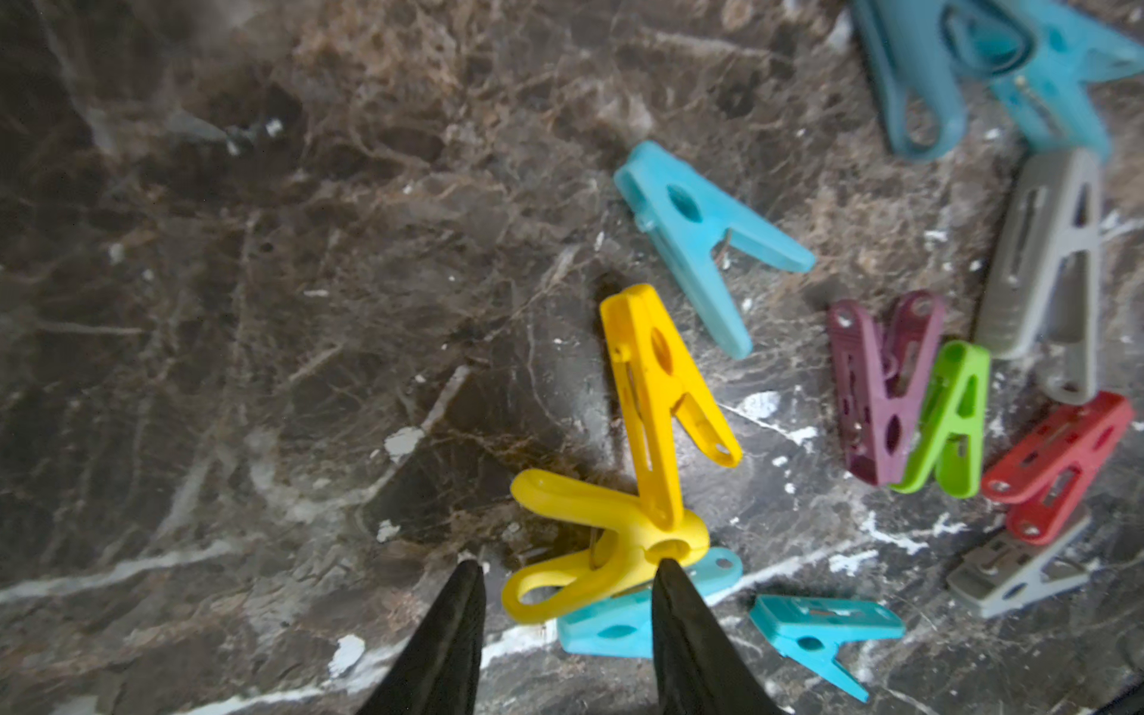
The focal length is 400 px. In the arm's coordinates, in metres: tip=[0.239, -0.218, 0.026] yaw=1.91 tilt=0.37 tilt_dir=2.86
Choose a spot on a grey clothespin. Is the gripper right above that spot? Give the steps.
Grey clothespin: at (1007, 574)
Going straight down, the gripper lands at: (551, 534)
Error right in the picture ≈ 0.165 m
Error up in the picture ≈ -0.032 m
Picture right, in the arm's axes = (cos(yaw), sin(yaw)) = (cos(1.91), sin(1.91)) = (-0.333, 0.943)
Picture up, in the arm's axes = (-sin(yaw), cos(yaw)) = (-0.943, -0.333)
Move = error right · picture right + error up · picture up = 0.165 · (-0.333, 0.943) + (-0.032) · (-0.943, -0.333) = (-0.025, 0.166) m
Goal = tip + move = (0.239, -0.218) + (-0.025, 0.166) = (0.214, -0.052) m
Distance to move = √((-0.025)² + 0.166²) = 0.168 m
Lined up (within 0.02 m)? 0.168 ≥ 0.02, so no
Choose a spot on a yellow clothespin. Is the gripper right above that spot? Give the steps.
Yellow clothespin: at (653, 529)
Going straight down, the gripper lands at: (551, 534)
Error right in the picture ≈ 0.024 m
Error up in the picture ≈ 0.007 m
Picture right, in the arm's axes = (cos(yaw), sin(yaw)) = (cos(1.91), sin(1.91)) = (-0.333, 0.943)
Picture up, in the arm's axes = (-sin(yaw), cos(yaw)) = (-0.943, -0.333)
Move = error right · picture right + error up · picture up = 0.024 · (-0.333, 0.943) + 0.007 · (-0.943, -0.333) = (-0.015, 0.020) m
Goal = tip + move = (0.239, -0.218) + (-0.015, 0.020) = (0.224, -0.198) m
Distance to move = √((-0.015)² + 0.020²) = 0.025 m
Lined up (within 0.02 m)? 0.025 ≥ 0.02, so no
